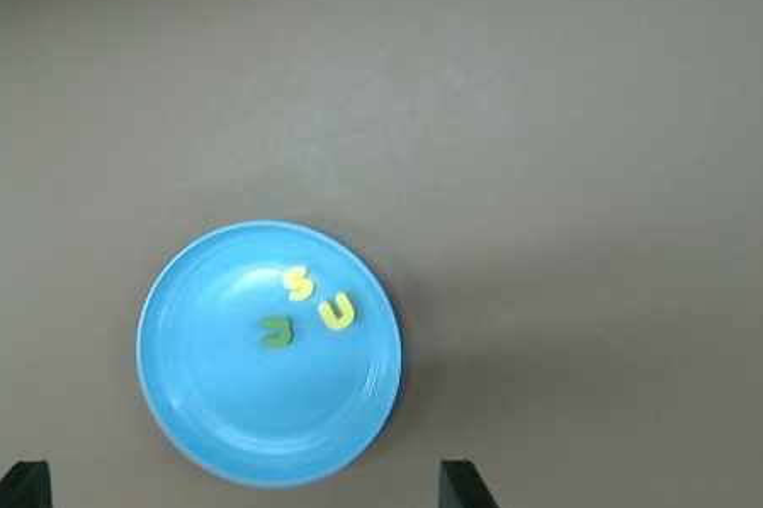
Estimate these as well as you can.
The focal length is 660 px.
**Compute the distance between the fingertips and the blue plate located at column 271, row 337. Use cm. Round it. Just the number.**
34

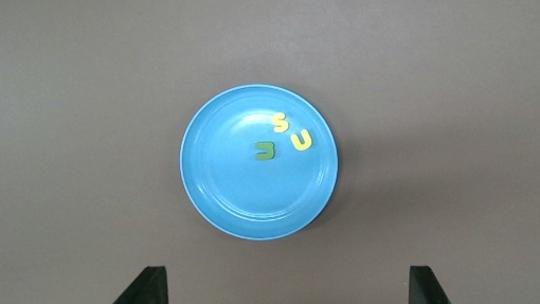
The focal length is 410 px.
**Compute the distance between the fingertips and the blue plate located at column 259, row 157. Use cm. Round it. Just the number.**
37

